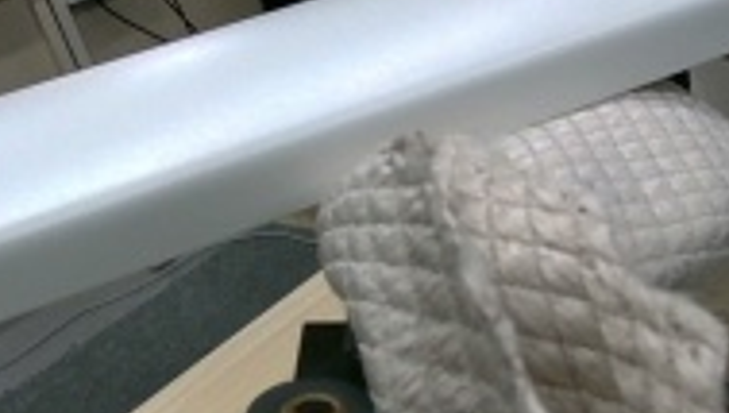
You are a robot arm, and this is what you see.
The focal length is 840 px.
(1) Which lies at the greater depth: pixel column 673, row 52 or the folded beige waffle cloth near column 580, row 333?
Solution: pixel column 673, row 52
(2) How far off is pixel column 136, row 357 from whoever took this picture?
Solution: approx. 164.0cm
(3) Could you check which is nearer to the camera, pixel column 499, row 75 or pixel column 67, row 322?
Solution: pixel column 499, row 75
(4) Which of pixel column 642, row 9 and pixel column 28, row 326 is at the greater distance from the camera?
Solution: pixel column 28, row 326
(5) Kindly provide the distance between pixel column 136, row 357 and the folded beige waffle cloth near column 580, row 333.
Solution: approx. 166.5cm
(6) Distance, pixel column 499, row 75 to pixel column 163, row 36?
Solution: approx. 171.5cm
(7) Find out if pixel column 163, row 36 is farther than 100cm from the camera
Reply YES or NO.
Solution: YES
(8) If you stretched a string from pixel column 642, row 9 straight to pixel column 28, row 326, how long would it be?
Solution: approx. 191.2cm
